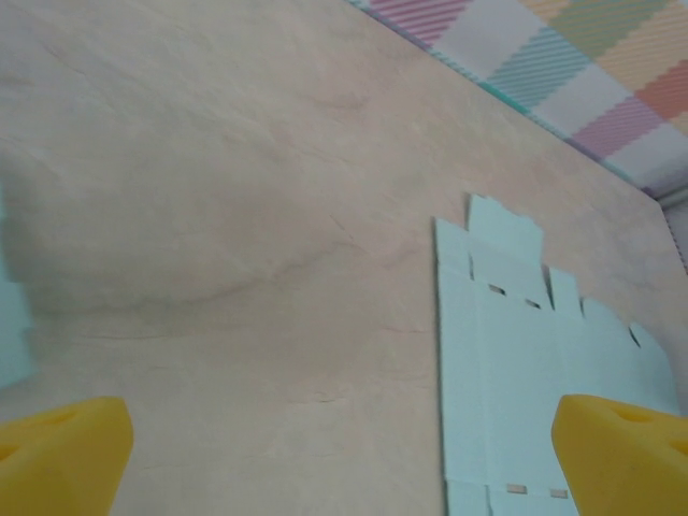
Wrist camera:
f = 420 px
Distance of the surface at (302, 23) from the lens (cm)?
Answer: 35.5 centimeters
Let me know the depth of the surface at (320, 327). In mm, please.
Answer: 248 millimeters
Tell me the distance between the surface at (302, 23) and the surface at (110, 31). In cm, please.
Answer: 16.2 centimeters
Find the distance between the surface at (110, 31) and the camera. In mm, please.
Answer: 251 millimeters
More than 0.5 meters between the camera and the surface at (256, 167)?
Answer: no
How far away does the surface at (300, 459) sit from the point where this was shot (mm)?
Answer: 211 millimeters
